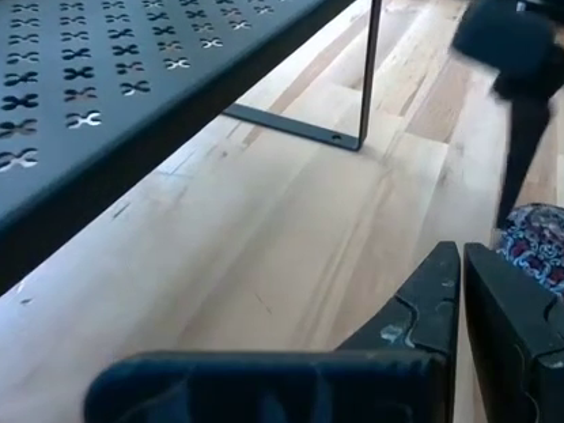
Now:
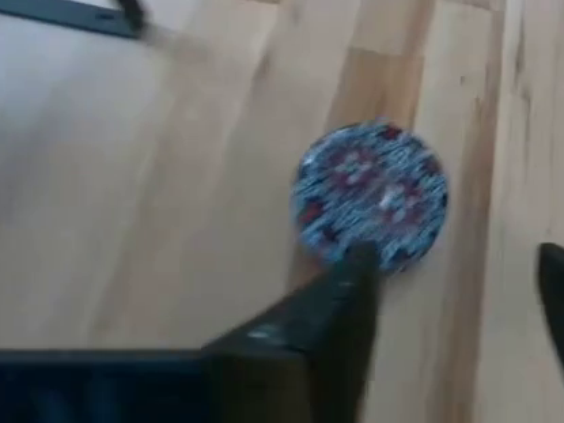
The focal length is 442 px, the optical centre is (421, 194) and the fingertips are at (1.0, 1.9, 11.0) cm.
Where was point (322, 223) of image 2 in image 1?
[531, 253]
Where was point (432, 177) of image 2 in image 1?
out of view
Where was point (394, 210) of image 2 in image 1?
out of view
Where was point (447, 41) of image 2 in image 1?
out of view
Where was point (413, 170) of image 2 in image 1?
out of view
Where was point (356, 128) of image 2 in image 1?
[538, 206]
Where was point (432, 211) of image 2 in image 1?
out of view
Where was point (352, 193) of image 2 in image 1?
[548, 239]
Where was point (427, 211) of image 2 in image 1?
out of view
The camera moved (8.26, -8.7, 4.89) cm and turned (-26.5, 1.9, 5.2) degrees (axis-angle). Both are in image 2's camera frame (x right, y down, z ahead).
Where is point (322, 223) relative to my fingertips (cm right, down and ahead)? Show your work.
Match in image 1: (531, 253)
Lens distortion: small
Corrected for the turn = (531, 253) rotated by (26.5, -1.9, -5.2) degrees = (516, 33)
Shift in x = 516 − 322 = 194 px
Pixels from centre = 516 − 421 = 95 px
Depth = (focal length × move right − pixels from centre × move ahead) / shift = (442 × 8.26 − 95 × 4.89) / 194 = (3650.92 − 464.55) / 194 = 3186.37 / 194 = 16.4 cm
Right of the camera = (x − centre x) × depth / focal length = (322 − 421) × 16.4 / 442 = -3.7 cm
Down from the camera = (y − centre y) × depth / focal length = (223 − 194) × 16.4 / 442 = 1.1 cm
From the fingertips = (right, down, depth) − fingertips = (-3.7, 1.1, 16.4) − (1.0, 1.9, 11.0) = (-4.7, -0.8, 5.4) cm
Would the fingertips close on that exact spot? no
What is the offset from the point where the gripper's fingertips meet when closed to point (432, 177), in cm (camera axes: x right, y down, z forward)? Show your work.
Match in image 1: out of view, so can't triangulate
Depth by eye ≈ 18.1 cm
Right of the camera = (x − centre x) × depth / focal length = (432 − 421) × 18.1 / 442 = 0.5 cm
Down from the camera = (y − centre y) × depth / focal length = (177 − 194) × 18.1 / 442 = -0.7 cm
From the fingertips = (right, down, depth) − fingertips = (0.5, -0.7, 18.1) − (1.0, 1.9, 11.0) = (-0.5, -2.6, 7.1) cm
Would the fingertips close on that exact spot? no
